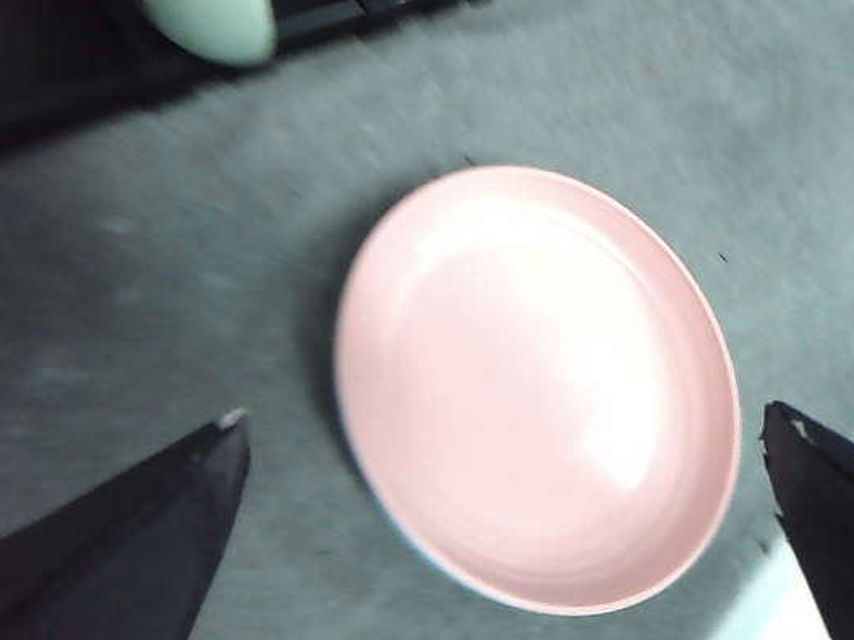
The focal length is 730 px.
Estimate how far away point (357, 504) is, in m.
0.309
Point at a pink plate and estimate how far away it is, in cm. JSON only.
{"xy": [537, 381], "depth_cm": 35.9}
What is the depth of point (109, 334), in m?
0.295
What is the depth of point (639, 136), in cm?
45.8
